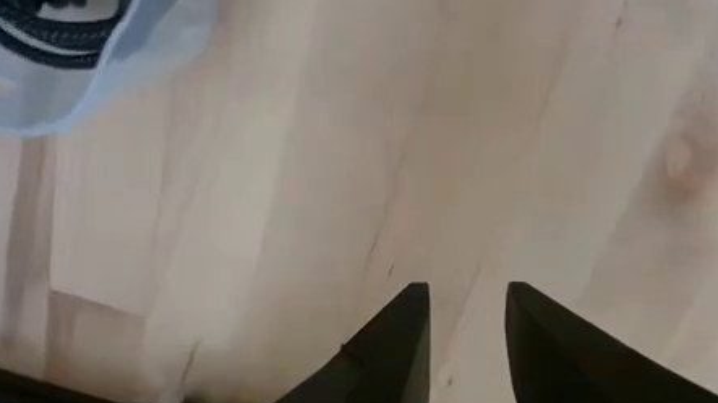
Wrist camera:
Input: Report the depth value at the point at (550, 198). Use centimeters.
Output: 21.3 centimeters
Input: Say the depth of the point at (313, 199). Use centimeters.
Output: 22.7 centimeters
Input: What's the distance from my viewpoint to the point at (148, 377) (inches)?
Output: 10.4 inches
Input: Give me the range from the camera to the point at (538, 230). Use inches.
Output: 8.5 inches
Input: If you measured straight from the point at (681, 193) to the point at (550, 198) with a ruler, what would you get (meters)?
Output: 0.054 meters
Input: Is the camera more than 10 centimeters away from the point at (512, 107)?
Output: yes
